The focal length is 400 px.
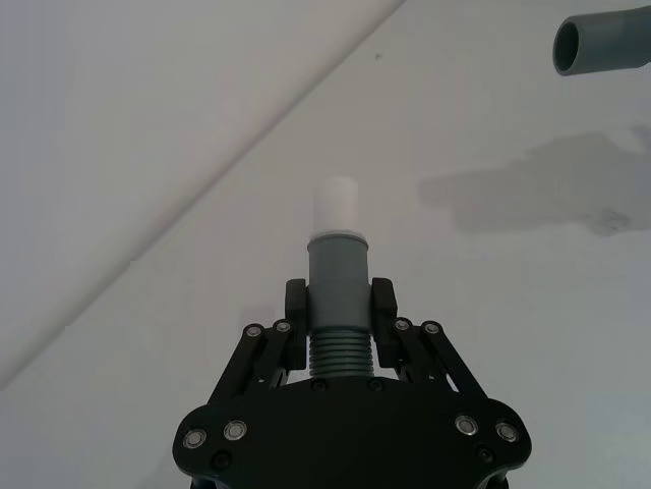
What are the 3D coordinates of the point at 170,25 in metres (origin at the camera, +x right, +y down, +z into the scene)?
(-0.103, -0.147, 0.265)

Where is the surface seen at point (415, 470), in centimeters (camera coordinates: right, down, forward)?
(2.1, 5.2, 9.3)

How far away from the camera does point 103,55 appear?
23.4cm

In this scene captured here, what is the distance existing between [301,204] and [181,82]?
0.13m

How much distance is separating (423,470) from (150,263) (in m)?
0.28

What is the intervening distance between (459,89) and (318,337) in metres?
0.35

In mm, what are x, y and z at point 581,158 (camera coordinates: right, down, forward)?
(212, -72, 327)

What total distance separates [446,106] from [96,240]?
332 millimetres

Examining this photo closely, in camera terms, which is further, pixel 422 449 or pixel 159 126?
pixel 159 126

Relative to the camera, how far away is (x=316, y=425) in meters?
0.10

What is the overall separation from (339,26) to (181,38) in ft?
0.74

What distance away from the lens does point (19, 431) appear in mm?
258

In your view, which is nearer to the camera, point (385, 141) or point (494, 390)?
point (494, 390)

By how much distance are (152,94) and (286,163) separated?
0.429 feet

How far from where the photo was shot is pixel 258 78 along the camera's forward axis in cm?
36.0

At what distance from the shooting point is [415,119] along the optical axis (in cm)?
38.7

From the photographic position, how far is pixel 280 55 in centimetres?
37.5

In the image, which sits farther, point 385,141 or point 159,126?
point 385,141

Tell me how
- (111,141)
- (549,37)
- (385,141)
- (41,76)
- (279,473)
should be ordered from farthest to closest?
(549,37)
(385,141)
(111,141)
(41,76)
(279,473)

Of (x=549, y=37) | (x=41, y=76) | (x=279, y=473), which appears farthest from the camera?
(x=549, y=37)

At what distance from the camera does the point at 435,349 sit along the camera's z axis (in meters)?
0.14

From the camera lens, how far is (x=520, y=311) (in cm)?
25.3

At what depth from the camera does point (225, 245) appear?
1.052ft
